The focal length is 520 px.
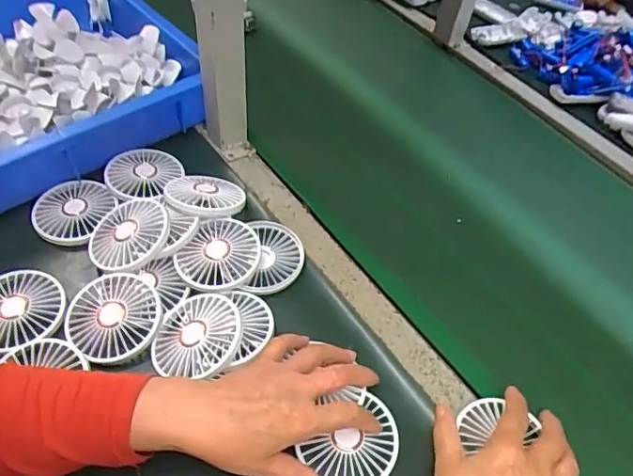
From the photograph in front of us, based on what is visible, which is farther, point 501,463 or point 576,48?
point 576,48

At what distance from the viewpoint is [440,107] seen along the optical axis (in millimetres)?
1059

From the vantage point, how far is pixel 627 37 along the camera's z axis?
794 mm

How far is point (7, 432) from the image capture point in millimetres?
373

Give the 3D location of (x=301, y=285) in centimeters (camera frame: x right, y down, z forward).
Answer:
(-1.5, 4.8, 53.1)

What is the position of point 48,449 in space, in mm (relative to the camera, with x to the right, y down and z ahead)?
(-191, 150, 372)

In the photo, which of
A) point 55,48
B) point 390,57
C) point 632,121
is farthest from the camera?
point 390,57

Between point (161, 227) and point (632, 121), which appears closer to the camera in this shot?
point (161, 227)

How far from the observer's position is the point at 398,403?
464 millimetres

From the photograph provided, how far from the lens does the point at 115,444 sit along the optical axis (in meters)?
0.37

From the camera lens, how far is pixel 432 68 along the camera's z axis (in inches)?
39.50

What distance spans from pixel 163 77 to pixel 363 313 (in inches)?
15.58

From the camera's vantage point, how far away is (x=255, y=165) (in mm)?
663

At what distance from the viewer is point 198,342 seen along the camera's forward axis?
18.66 inches

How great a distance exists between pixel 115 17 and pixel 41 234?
393 millimetres

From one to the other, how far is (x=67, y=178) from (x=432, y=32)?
658mm

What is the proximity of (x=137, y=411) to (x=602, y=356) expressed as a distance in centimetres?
43.3

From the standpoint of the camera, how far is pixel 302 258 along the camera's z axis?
22.01 inches

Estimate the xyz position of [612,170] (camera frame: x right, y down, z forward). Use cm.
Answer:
(42.8, -9.7, 75.3)

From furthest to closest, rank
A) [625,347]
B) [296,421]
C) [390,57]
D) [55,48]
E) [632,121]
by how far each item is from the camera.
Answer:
1. [390,57]
2. [632,121]
3. [55,48]
4. [625,347]
5. [296,421]

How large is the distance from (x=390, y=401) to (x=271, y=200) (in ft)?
0.88

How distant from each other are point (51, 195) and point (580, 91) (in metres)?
0.75

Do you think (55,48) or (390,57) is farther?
(390,57)
